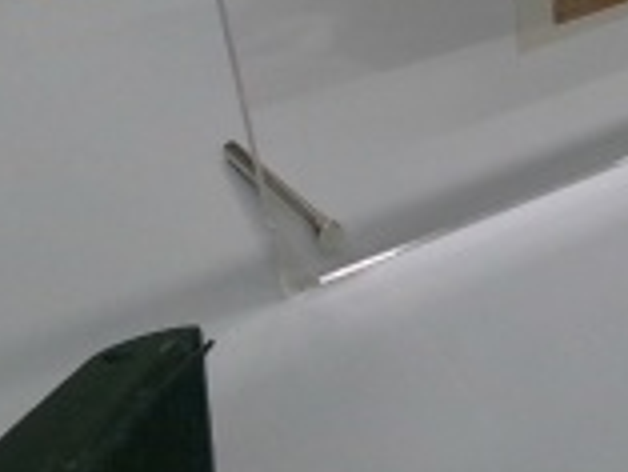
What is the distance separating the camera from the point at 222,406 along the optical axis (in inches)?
8.42

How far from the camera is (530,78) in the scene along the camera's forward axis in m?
0.290

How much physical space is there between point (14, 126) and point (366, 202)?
126 mm

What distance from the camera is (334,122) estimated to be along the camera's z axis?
268 millimetres

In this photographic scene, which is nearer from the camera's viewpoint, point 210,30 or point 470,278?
point 470,278

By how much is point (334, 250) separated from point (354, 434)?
0.220 ft

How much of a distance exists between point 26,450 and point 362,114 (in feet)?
0.676

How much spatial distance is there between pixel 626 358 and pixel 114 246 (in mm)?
148

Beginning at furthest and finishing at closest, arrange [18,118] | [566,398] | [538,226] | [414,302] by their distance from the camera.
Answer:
[18,118] → [538,226] → [414,302] → [566,398]

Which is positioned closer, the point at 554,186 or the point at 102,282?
the point at 102,282

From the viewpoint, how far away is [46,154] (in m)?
0.302

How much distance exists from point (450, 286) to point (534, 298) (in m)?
0.024

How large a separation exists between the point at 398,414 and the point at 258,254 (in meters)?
0.072

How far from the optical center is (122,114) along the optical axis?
12.56 inches

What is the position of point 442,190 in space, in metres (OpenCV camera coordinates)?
(0.041, -0.014, 0.275)

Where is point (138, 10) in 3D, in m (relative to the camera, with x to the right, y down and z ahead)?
(-0.069, -0.091, 0.380)

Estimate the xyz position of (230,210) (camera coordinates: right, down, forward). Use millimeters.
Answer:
(-24, -7, 273)

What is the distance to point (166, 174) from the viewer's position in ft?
0.949

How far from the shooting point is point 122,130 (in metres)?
0.311

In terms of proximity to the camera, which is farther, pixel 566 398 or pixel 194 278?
pixel 194 278

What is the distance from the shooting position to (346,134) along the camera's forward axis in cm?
27.2

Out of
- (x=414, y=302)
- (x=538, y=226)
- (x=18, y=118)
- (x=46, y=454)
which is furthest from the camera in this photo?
(x=18, y=118)

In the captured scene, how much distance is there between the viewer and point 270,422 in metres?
0.209
